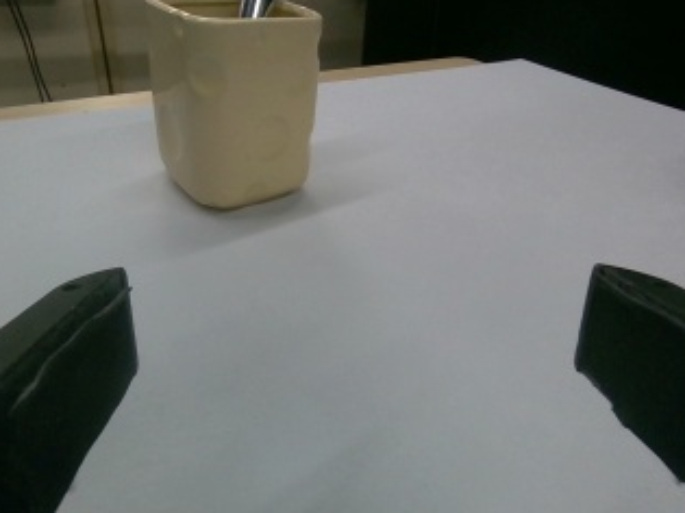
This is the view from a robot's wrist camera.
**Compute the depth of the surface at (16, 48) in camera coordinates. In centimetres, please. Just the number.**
115.7

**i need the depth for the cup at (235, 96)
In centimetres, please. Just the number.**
24.2

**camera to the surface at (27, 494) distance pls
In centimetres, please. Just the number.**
5.8

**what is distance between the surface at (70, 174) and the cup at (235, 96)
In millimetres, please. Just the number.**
141

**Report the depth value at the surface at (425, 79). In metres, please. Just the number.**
0.575

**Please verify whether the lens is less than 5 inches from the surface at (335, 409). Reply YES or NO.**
NO

